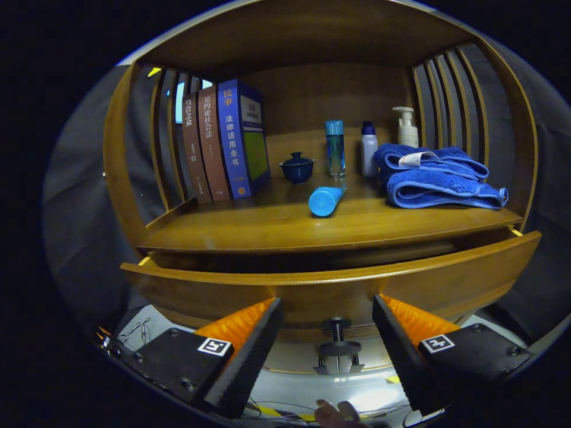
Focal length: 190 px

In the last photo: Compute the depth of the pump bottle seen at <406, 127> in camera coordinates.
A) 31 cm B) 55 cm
A
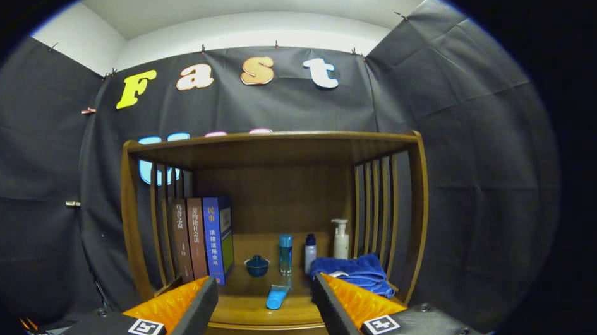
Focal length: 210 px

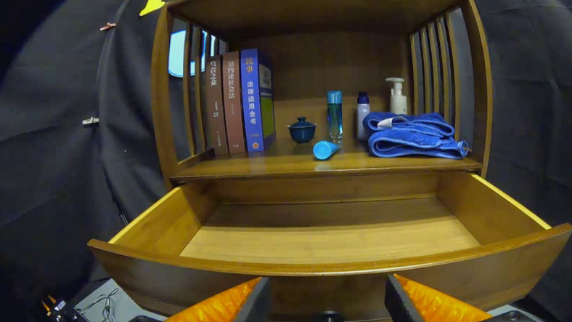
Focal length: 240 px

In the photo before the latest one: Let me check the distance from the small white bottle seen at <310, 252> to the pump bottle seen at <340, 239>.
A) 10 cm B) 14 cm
A
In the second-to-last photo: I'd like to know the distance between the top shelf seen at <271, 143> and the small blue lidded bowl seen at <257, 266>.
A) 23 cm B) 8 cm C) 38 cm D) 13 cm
C
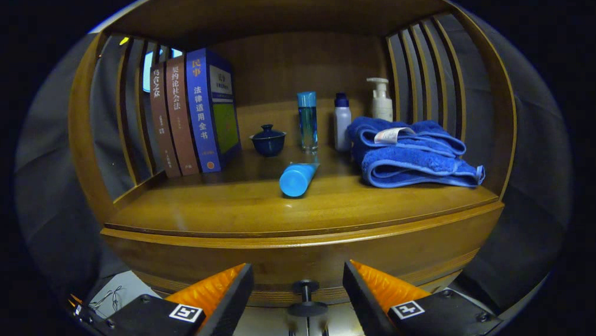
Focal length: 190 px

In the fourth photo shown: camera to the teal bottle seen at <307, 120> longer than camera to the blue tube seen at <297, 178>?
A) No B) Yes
B
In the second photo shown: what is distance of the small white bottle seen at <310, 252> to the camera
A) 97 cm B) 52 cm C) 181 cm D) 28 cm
B
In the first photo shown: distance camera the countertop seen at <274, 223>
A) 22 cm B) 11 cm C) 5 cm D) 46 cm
A
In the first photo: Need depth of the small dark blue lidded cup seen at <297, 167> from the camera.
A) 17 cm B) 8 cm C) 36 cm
C
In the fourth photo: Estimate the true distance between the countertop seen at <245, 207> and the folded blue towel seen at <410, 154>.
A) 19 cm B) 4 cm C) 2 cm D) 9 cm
A
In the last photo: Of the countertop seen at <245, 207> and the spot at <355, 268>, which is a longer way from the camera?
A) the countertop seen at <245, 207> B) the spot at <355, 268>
A
